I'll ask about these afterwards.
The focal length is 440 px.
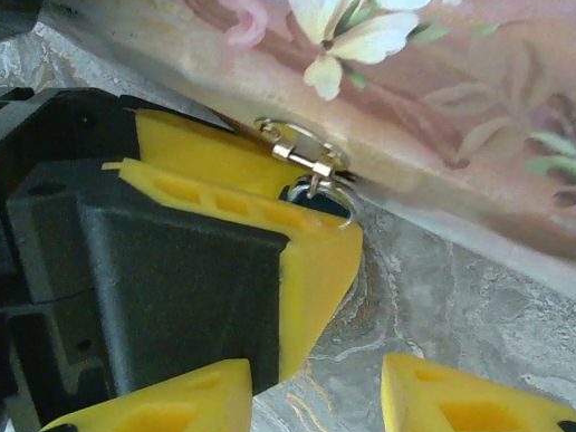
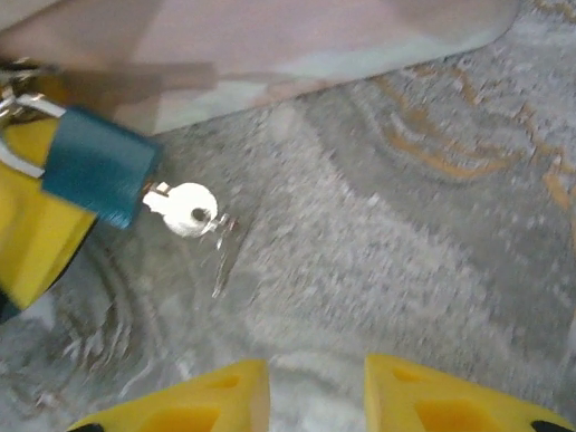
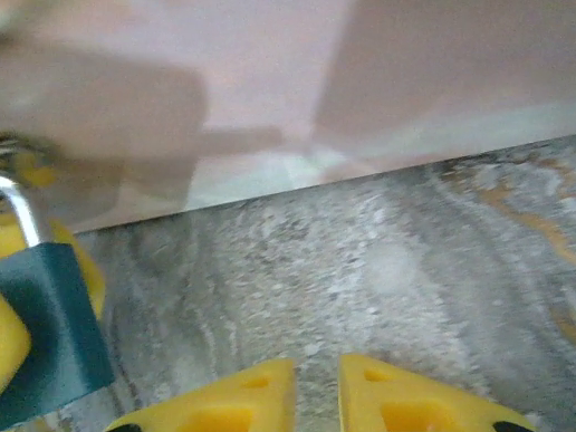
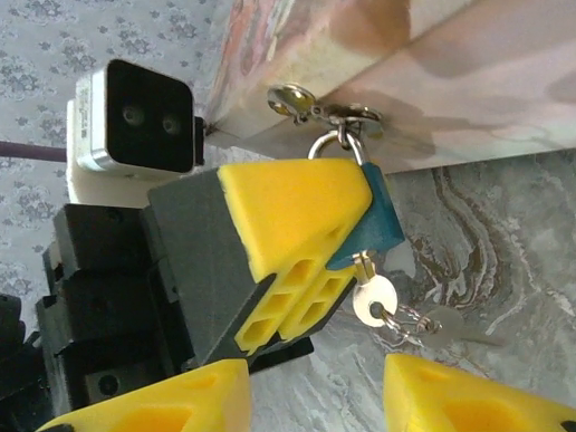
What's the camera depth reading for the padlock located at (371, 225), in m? 0.121
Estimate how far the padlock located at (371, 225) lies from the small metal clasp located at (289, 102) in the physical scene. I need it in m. 0.042
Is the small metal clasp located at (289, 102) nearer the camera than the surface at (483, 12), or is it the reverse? surface at (483, 12)
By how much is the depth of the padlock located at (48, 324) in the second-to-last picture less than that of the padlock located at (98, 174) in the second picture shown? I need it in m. 0.041
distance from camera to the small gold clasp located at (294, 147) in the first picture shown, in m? 0.104
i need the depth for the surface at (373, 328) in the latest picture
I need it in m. 0.205
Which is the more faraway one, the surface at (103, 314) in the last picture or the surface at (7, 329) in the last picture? surface at (7, 329) in the last picture
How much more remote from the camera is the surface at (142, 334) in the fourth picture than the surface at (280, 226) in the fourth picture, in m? 0.031
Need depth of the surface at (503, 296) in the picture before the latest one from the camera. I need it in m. 0.085
